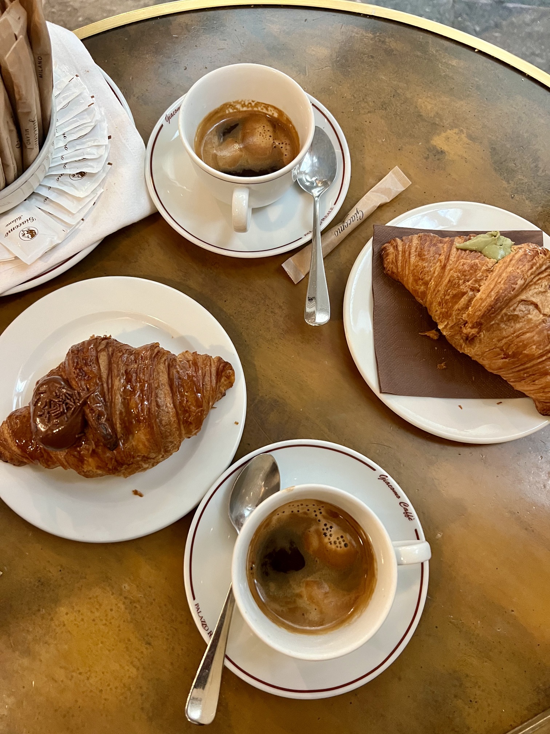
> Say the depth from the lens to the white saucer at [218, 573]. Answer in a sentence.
From the lens, the white saucer at [218, 573] is about 28.7cm away.
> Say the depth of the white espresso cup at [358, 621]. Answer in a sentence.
From the lens, the white espresso cup at [358, 621] is about 25.6cm away.
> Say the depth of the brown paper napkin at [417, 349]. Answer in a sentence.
From the lens, the brown paper napkin at [417, 349] is about 32.8cm away.
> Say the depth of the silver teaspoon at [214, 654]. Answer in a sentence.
From the lens, the silver teaspoon at [214, 654] is about 26.6cm away.
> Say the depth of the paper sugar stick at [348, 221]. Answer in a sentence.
From the lens, the paper sugar stick at [348, 221] is about 34.5cm away.
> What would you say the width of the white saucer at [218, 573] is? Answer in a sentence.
The white saucer at [218, 573] is roughly 12.3cm across.
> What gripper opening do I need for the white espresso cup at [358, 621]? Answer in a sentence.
To fit around the white espresso cup at [358, 621], the fingers should spread 7.4cm.
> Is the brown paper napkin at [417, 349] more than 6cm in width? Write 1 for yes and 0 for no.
1
